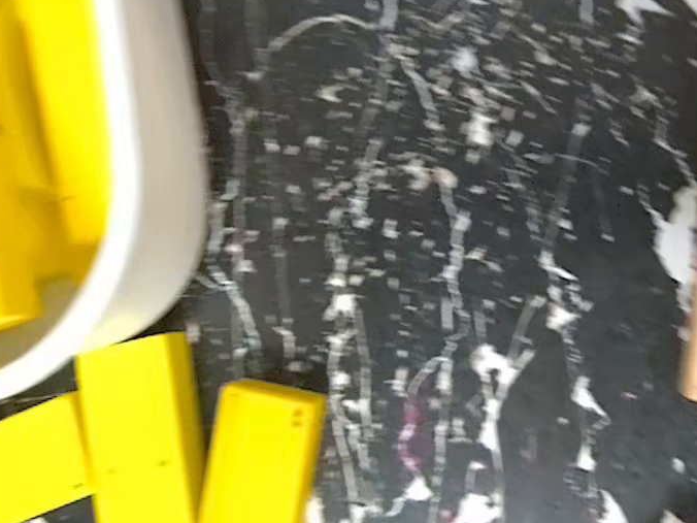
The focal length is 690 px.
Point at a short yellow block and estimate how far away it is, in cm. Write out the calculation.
Pixel: (270, 419)
Endpoints: (203, 489), (306, 506)
Size in the image = sqrt((306 - 203)**2 + (506 - 489)**2) = 104 px
True size ~ 3.2 cm
Distance = focal length * true size / size in the image = 690 * 3.2 / 104 = 21.2 cm
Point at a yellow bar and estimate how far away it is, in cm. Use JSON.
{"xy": [2, 475], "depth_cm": 21.7}
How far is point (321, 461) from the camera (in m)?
0.219
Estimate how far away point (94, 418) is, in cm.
21.5
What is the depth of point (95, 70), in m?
0.200
